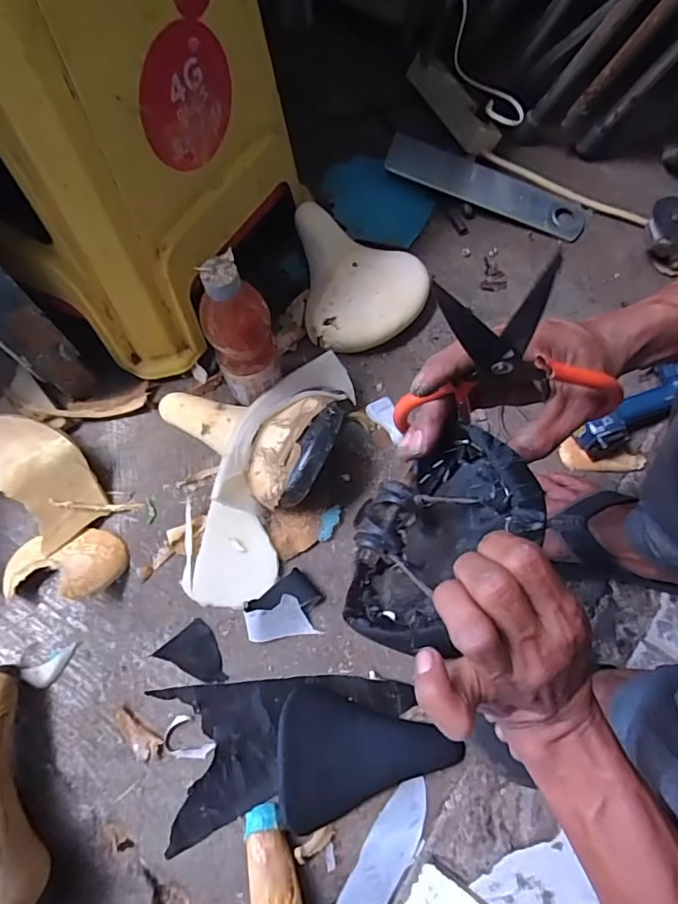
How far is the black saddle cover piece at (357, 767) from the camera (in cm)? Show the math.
Edge pixels: (276, 751), (464, 751)
Real size ≈ 18.2 cm
Size in the image = 464 − 276 = 188 px
Focal length ≈ 520 px
Depth = focal length × real size / size in the image = 520 × 18.2 / 188 = 50.3 cm
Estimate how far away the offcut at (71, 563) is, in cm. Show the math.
Edge pixels: (7, 563), (129, 563)
Real size ≈ 13.1 cm
Size in the image = 129 − 7 = 122 px
Depth = focal length × real size / size in the image = 520 × 13.1 / 122 = 55.8 cm
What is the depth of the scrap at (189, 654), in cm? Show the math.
Edge pixels: (182, 629), (224, 681)
Real size ≈ 7.1 cm
Size in the image = √((224 − 182)² + (681 − 629)²) = 67 px
Depth = focal length × real size / size in the image = 520 × 7.1 / 67 = 55.1 cm
